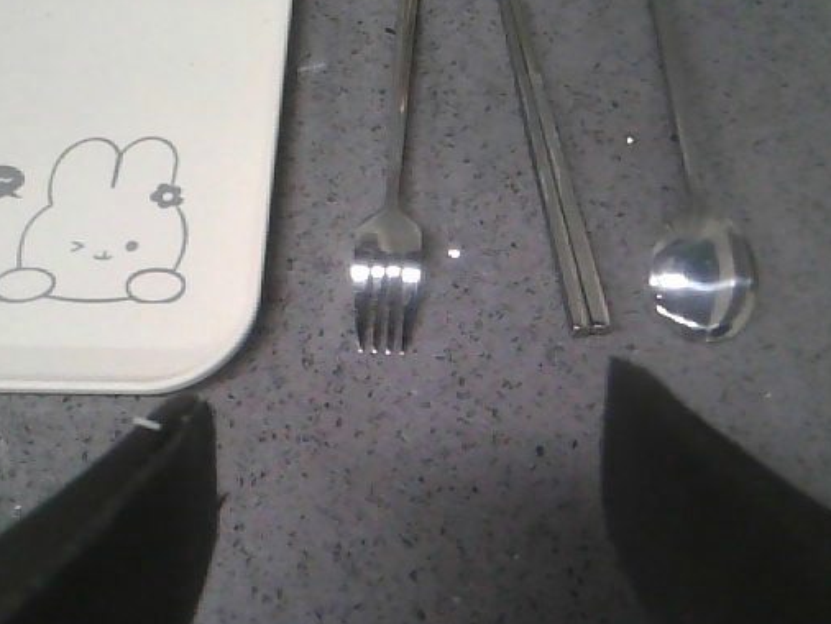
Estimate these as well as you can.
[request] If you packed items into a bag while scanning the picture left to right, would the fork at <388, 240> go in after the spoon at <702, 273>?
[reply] no
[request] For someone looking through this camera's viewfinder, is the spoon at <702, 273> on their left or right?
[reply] right
